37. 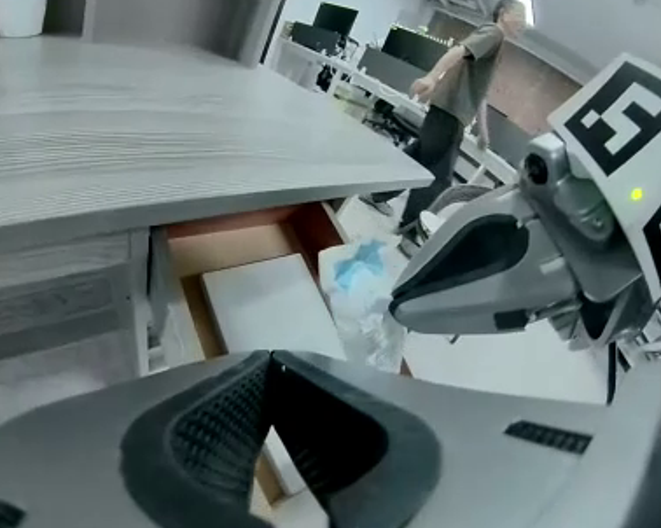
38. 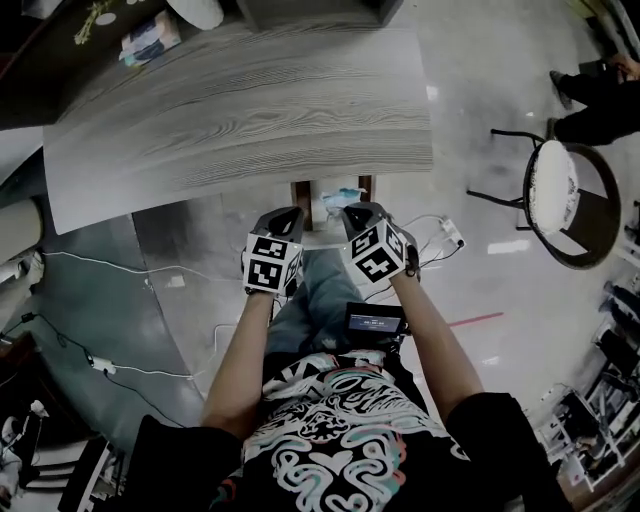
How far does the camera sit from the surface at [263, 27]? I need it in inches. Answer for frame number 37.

about 12.0 inches

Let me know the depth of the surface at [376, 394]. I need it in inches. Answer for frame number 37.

about 2.8 inches

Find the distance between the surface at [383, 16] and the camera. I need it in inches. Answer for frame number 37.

about 121.9 inches

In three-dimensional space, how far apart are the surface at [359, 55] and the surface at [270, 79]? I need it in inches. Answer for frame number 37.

about 101.1 inches

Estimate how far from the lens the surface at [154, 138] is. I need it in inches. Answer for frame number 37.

about 3.9 inches

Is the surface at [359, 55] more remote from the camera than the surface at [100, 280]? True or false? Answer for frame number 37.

true

